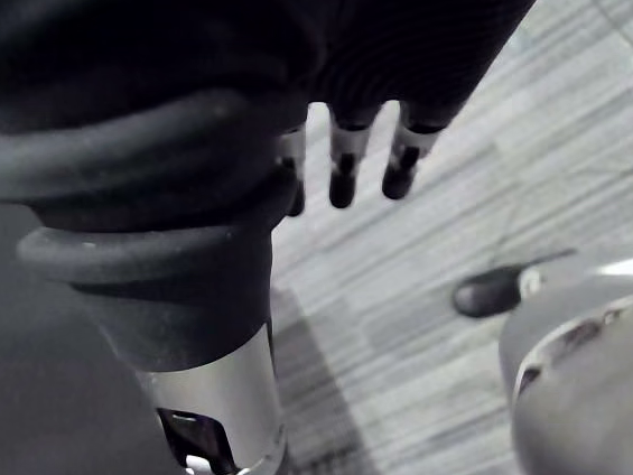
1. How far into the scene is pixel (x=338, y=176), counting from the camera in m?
0.184 meters
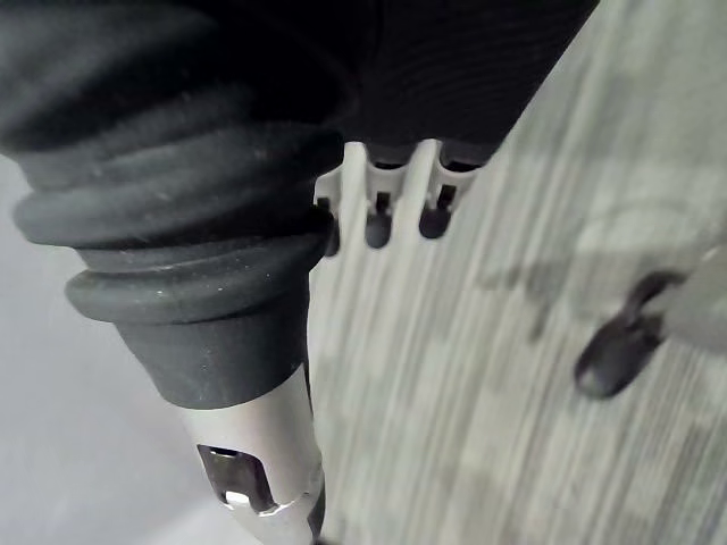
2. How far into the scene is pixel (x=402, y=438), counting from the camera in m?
0.661 meters
